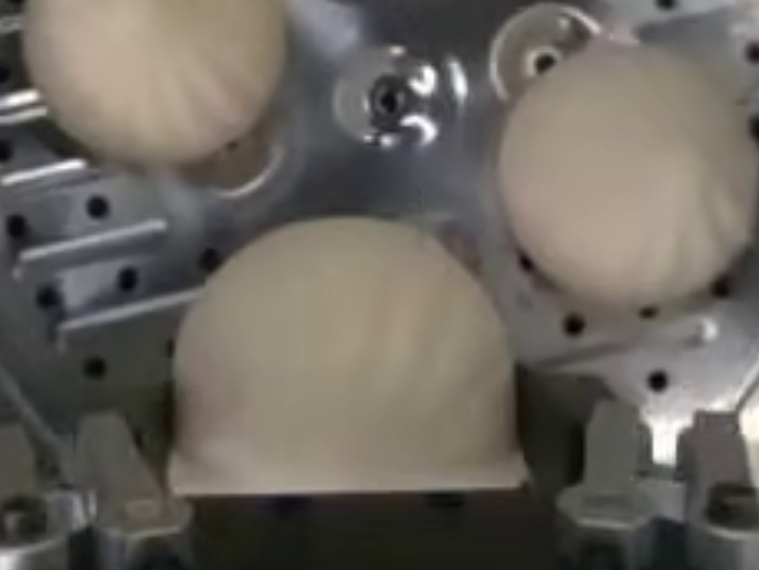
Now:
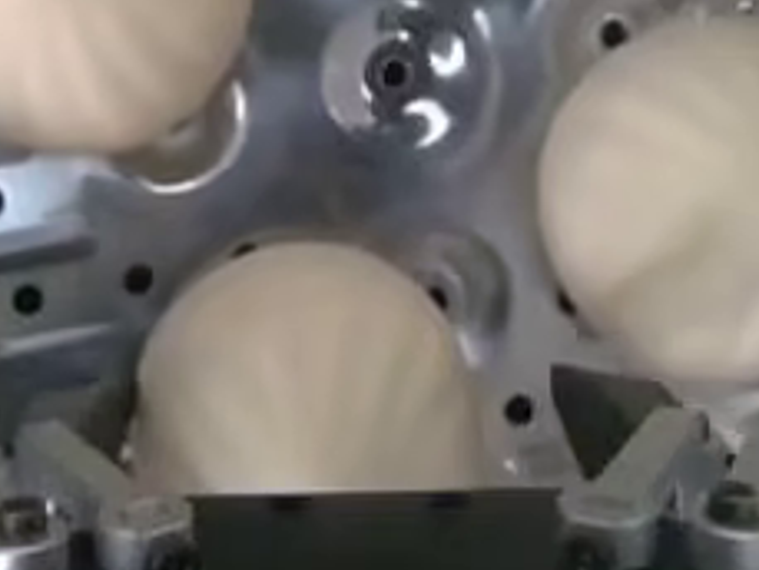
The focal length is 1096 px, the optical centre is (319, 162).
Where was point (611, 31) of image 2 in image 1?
[543, 60]
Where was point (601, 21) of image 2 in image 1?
[535, 54]
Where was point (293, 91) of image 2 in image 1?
[312, 118]
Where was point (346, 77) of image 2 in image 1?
[353, 104]
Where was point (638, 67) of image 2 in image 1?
[563, 86]
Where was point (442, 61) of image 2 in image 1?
[423, 87]
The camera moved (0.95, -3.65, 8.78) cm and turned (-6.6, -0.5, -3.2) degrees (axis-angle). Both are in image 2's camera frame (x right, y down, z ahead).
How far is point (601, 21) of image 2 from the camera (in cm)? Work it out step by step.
Same point in image 1: (535, 54)
Lens distortion: small
Corrected for the turn = (535, 54) rotated by (6.6, 0.5, 3.2) degrees = (558, -63)
Parallax in y = -63 − 21 = -84 px
Pixels from centre = -63 − 162 = -225 px
Depth = (focal length × move down − pixels from centre × move ahead) ÷ parallax = (1096 × (-3.65) − (-225) × 8.78) ÷ (-84) = (-4000.4 − (-1975.5)) ÷ (-84) = -2024.9 ÷ (-84) = 24.1 cm
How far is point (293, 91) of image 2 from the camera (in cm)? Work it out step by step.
Same point in image 1: (312, 118)
Lens distortion: small
Corrected for the turn = (312, 118) rotated by (6.6, 0.5, 3.2) degrees = (328, -10)
Parallax in y = -10 − 91 = -101 px
Pixels from centre = -10 − 162 = -172 px
Depth = (focal length × move down − pixels from centre × move ahead) ÷ parallax = (1096 × (-3.65) − (-172) × 8.78) ÷ (-101) = (-4000.4 − (-1510.16)) ÷ (-101) = -2490.24 ÷ (-101) = 24.7 cm
